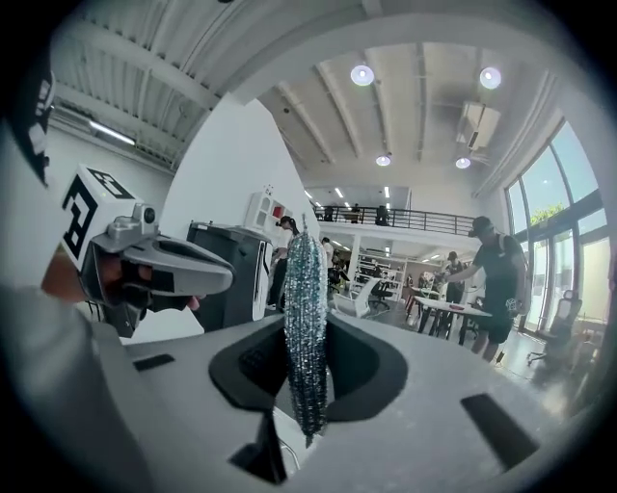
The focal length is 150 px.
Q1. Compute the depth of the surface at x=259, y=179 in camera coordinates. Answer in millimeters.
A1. roughly 2424 mm

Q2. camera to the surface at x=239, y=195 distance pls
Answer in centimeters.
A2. roughly 205.9 cm

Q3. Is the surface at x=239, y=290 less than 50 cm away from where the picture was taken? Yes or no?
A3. no

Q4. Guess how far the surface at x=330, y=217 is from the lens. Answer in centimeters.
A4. roughly 619.0 cm

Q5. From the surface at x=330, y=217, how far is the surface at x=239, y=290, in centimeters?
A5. roughly 554.4 cm

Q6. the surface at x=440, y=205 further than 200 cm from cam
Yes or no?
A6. yes

